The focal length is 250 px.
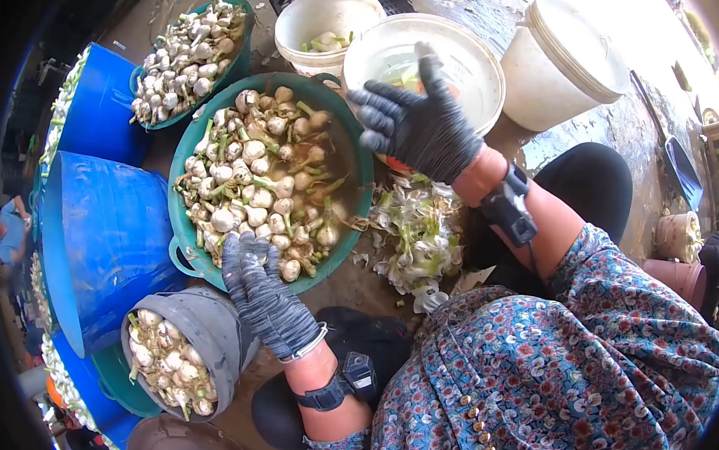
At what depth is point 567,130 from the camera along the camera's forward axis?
0.612 meters

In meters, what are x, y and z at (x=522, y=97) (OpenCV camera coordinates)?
(0.412, -0.332, 0.493)

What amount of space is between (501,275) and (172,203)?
30.06 inches

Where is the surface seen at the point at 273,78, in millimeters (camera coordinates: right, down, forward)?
(-215, -358, 520)

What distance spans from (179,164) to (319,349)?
0.599m

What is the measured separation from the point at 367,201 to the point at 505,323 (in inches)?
14.55

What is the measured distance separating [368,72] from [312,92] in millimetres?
150

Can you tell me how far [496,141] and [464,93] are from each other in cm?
21.4

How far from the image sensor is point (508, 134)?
636 millimetres

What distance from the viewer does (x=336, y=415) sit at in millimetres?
237

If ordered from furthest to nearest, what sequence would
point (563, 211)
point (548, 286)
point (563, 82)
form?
point (563, 82), point (548, 286), point (563, 211)

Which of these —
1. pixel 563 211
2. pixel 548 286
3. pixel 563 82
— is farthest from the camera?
pixel 563 82

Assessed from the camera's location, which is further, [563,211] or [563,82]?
[563,82]

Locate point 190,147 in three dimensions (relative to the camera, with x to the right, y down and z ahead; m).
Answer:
(-0.456, -0.206, 0.546)

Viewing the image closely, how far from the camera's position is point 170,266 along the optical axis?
597 millimetres

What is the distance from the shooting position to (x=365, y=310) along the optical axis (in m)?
0.700

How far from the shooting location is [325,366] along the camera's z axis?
25.6 centimetres

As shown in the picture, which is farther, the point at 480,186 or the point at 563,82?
the point at 563,82

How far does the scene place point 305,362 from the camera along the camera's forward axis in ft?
0.789

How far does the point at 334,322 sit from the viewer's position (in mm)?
636

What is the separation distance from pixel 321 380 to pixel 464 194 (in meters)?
0.267

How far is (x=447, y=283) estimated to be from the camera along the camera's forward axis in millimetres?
651
